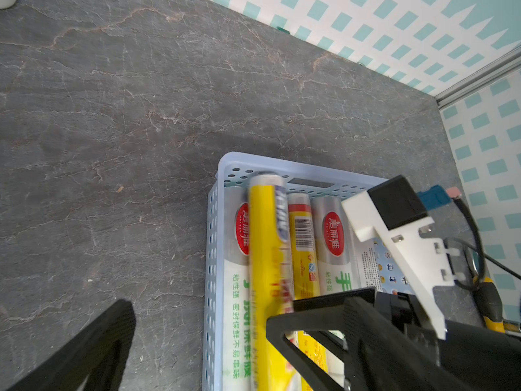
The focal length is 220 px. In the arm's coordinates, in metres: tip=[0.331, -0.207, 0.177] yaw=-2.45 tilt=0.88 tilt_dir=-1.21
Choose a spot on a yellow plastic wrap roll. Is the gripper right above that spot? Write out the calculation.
Yellow plastic wrap roll: pixel (270, 253)
Going straight down, the gripper lands at: (179, 291)
Offset right in the image: about 0.069 m
Offset up in the image: about 0.033 m
Image right, in the arm's axes = (cos(yaw), sin(yaw)) = (cos(-2.45), sin(-2.45)) = (-0.770, -0.638)
Image up, in the arm's axes = (-sin(yaw), cos(yaw)) = (0.638, -0.770)
Move = offset right * image right + offset up * image up = 0.069 * (-0.770, -0.638) + 0.033 * (0.638, -0.770) = (-0.032, -0.069) m
New position = tip + move = (0.331, -0.207) + (-0.032, -0.069) = (0.299, -0.276) m
Distance to move = sqrt((-0.032)^2 + (-0.069)^2) = 0.076 m
Lined up (within 0.02 m)? 0.076 >= 0.02, so no
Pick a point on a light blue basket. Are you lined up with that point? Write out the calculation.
Light blue basket: pixel (316, 181)
Going straight down, the gripper lands at: (179, 291)
Offset right in the image: about 0.143 m
Offset up in the image: about 0.115 m
Image right, in the arm's axes = (cos(yaw), sin(yaw)) = (cos(-2.45), sin(-2.45)) = (-0.770, -0.638)
Image up, in the arm's axes = (-sin(yaw), cos(yaw)) = (0.638, -0.770)
Move = offset right * image right + offset up * image up = 0.143 * (-0.770, -0.638) + 0.115 * (0.638, -0.770) = (-0.037, -0.180) m
New position = tip + move = (0.331, -0.207) + (-0.037, -0.180) = (0.294, -0.387) m
Distance to move = sqrt((-0.037)^2 + (-0.180)^2) = 0.184 m
Lined up (within 0.02 m)? 0.184 >= 0.02, so no
